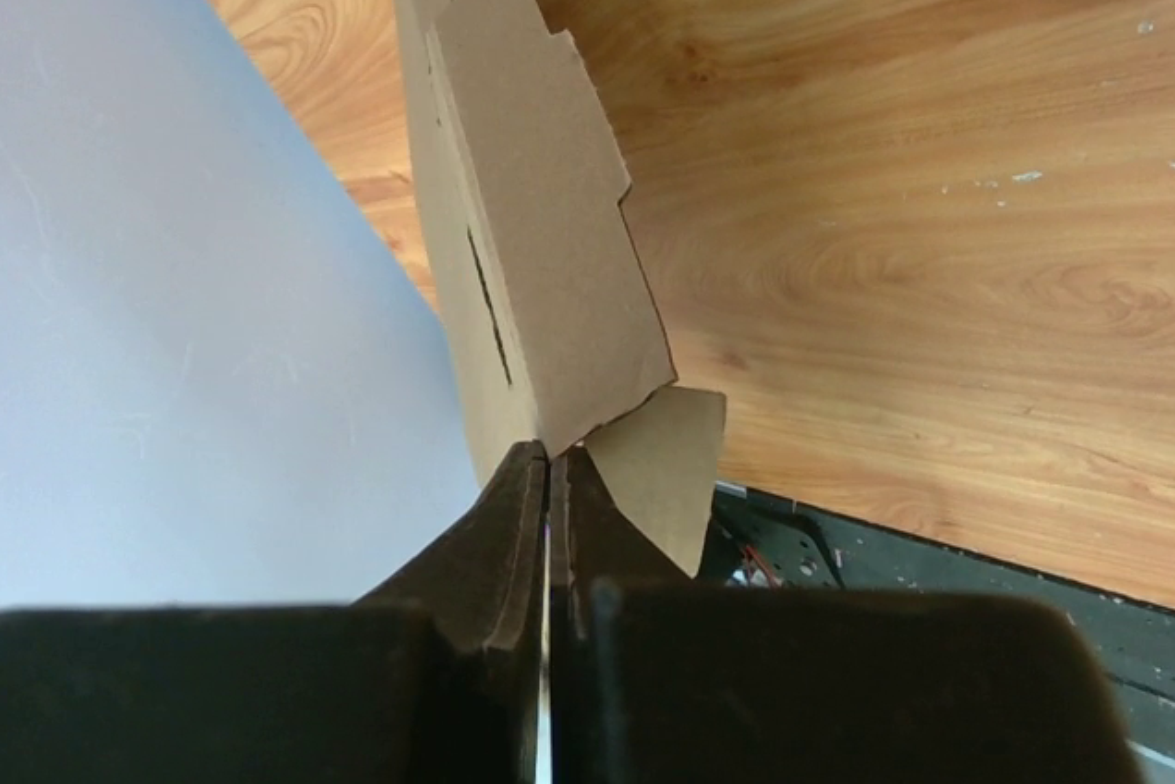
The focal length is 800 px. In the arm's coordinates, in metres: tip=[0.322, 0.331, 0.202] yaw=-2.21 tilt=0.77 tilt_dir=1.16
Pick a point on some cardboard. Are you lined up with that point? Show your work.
Cardboard: pixel (557, 341)
Spot straight below the gripper: (989, 5)
Error right in the image ≈ -0.009 m
Error up in the image ≈ 0.008 m, after correcting for the viewing angle (in raw pixels, the point is below the landing spot)
Image right, in the arm's axes = (cos(yaw), sin(yaw)) = (cos(-2.21), sin(-2.21)) = (-0.597, -0.803)
Image up, in the arm's axes = (-sin(yaw), cos(yaw)) = (0.803, -0.597)
Move = error right · image right + error up · image up = -0.009 · (-0.597, -0.803) + 0.008 · (0.803, -0.597) = (0.012, 0.002) m
Target = tip + move = (0.322, 0.331) + (0.012, 0.002) = (0.334, 0.333) m
Distance to move = √(0.012² + 0.002²) = 0.012 m
Lined up (within 0.02 m)? 0.012 < 0.02, so yes
